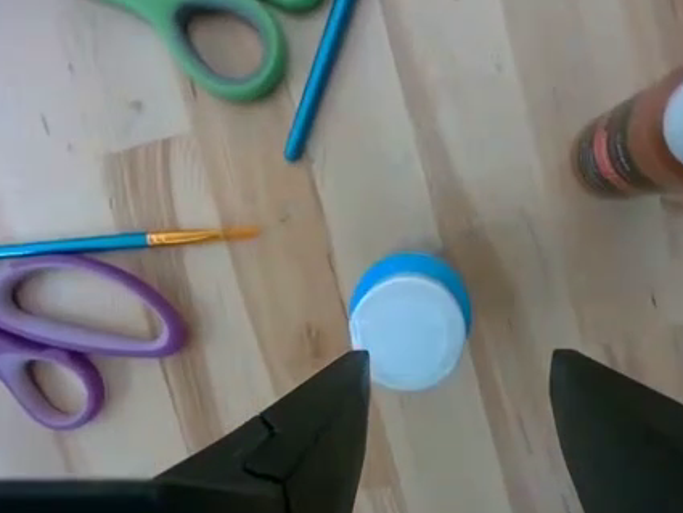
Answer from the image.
Left/right offset of the blue paint pot near (x=408, y=299) with respect to the end effector, in m?
0.012 m to the left
Left/right offset of the green-handled scissors near (x=174, y=7) with respect to the end effector?
a) 0.105 m to the right
b) 0.105 m to the left
b) 0.105 m to the left
How far forward along the gripper's axis does the green-handled scissors near (x=174, y=7) sit relative to the gripper's fingertips?
a) 0.243 m
b) 0.128 m
c) 0.067 m
b) 0.128 m
Based on the wrist camera, what up or down move of the end effector aligns it with the blue paint pot near (x=408, y=299), in m?
0.011 m up
Question for the scene: gripper goes 0.027 m ahead in its facing direction — is the blue paint pot near (x=408, y=299) still beyond it?
a) No
b) Yes
a) No
